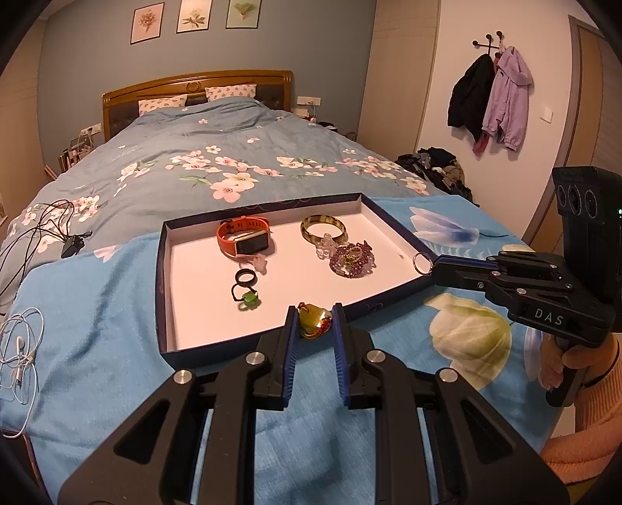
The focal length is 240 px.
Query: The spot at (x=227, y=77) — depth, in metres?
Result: Approximately 1.575 m
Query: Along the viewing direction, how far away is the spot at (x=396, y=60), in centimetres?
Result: Approximately 165.4 cm
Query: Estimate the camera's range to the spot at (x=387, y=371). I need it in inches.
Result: Approximately 2.8 in
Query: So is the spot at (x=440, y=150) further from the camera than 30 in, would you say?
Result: Yes
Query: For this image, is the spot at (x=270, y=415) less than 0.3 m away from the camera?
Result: Yes
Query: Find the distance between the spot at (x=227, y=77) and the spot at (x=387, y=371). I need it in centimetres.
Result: Approximately 228.8 cm
